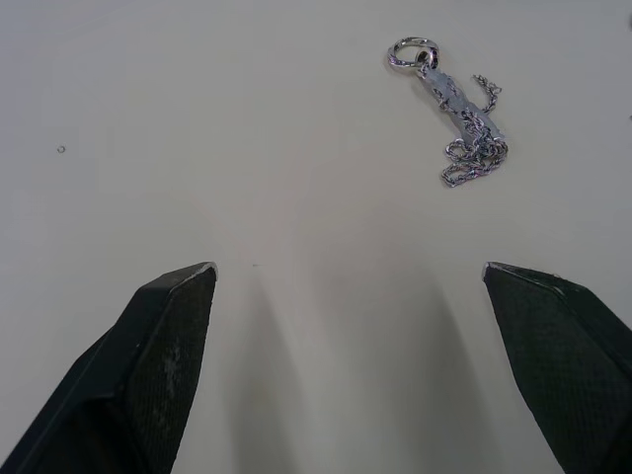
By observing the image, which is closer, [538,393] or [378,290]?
[538,393]

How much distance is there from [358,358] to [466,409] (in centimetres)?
3.3

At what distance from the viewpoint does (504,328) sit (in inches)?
3.56

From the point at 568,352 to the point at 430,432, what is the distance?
5.5 cm

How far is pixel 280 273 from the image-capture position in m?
0.136

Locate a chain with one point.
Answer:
(451,108)

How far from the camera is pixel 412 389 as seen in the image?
0.375ft

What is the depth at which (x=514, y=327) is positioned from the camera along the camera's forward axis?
0.280 feet

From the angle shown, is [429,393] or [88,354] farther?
[429,393]

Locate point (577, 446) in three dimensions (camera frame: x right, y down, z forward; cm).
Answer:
(4.5, 3.6, 6.6)

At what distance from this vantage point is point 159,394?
0.211 feet

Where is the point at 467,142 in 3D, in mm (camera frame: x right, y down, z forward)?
(56, -35, 145)

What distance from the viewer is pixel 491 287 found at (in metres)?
0.096

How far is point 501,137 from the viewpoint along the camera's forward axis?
14.0cm

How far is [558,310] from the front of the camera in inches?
2.78

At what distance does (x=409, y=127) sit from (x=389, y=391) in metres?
0.101

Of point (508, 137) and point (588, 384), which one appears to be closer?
point (588, 384)
